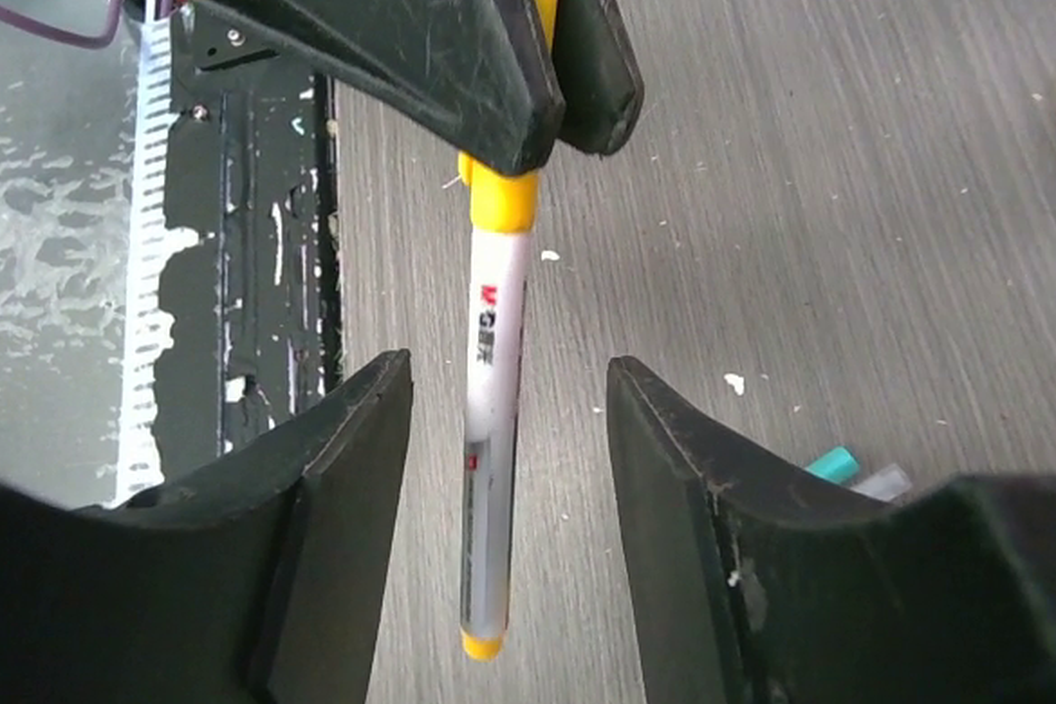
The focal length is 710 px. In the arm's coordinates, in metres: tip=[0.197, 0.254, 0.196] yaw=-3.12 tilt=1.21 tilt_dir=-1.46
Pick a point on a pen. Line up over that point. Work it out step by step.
Pen: pixel (500, 203)
Going straight down, the gripper lands at: (507, 369)
Gap right in the image ≈ 0.008 m
Gap up in the image ≈ 0.020 m
Image right, in the arm's axes = (cos(yaw), sin(yaw)) = (cos(-3.12), sin(-3.12)) = (-1.000, -0.022)
Image up, in the arm's axes = (-sin(yaw), cos(yaw)) = (0.022, -1.000)
Move = gap right * image right + gap up * image up = 0.008 * (-1.000, -0.022) + 0.020 * (0.022, -1.000) = (-0.008, -0.020) m
Goal = tip + move = (0.197, 0.254) + (-0.008, -0.020) = (0.189, 0.234) m
Distance to move = sqrt((-0.008)^2 + (-0.020)^2) = 0.022 m
Lined up before the move (within 0.02 m)? 0.022 >= 0.02, so no
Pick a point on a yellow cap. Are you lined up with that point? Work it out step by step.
Yellow cap: pixel (481, 650)
Going straight down, the gripper lands at: (507, 369)
Gap right in the image ≈ -0.010 m
Gap up in the image ≈ -0.057 m
Image right, in the arm's axes = (cos(yaw), sin(yaw)) = (cos(-3.12), sin(-3.12)) = (-1.000, -0.022)
Image up, in the arm's axes = (-sin(yaw), cos(yaw)) = (0.022, -1.000)
Move = gap right * image right + gap up * image up = -0.010 * (-1.000, -0.022) + (-0.057) * (0.022, -1.000) = (0.009, 0.057) m
Goal = tip + move = (0.197, 0.254) + (0.009, 0.057) = (0.206, 0.311) m
Distance to move = sqrt(0.009^2 + 0.057^2) = 0.058 m
Lined up (within 0.02 m)? 0.058 >= 0.02, so no
